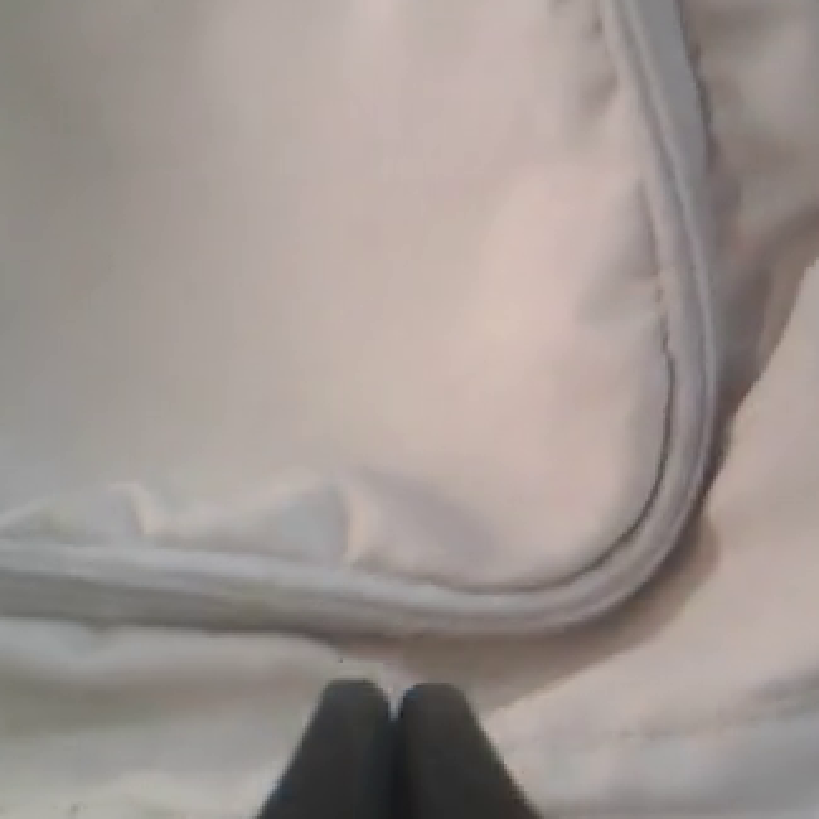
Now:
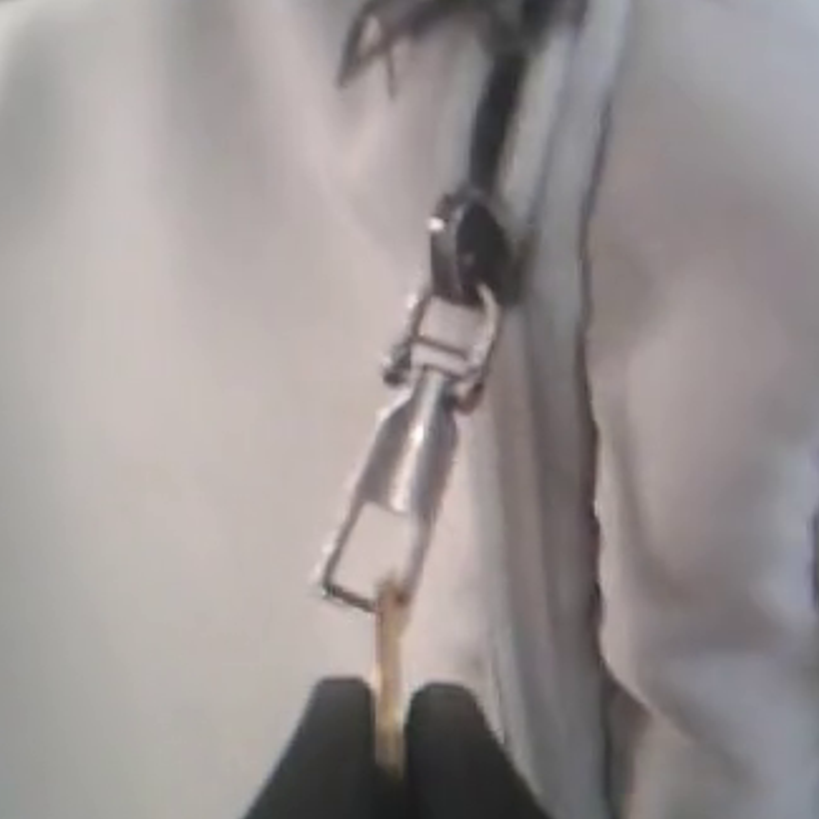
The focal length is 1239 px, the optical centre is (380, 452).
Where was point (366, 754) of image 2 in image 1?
on the gripper
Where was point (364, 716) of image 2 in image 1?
on the gripper
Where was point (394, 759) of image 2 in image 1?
on the gripper
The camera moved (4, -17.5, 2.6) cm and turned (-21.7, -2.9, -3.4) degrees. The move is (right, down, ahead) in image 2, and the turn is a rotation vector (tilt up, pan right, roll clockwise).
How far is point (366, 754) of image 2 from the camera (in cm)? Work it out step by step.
Same point in image 1: it moves with the camera, so can't triangulate
Estimated depth ~ 10.0 cm
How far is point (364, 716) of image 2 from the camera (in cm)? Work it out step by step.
Same point in image 1: it moves with the camera, so can't triangulate
Estimated depth ~ 10.7 cm
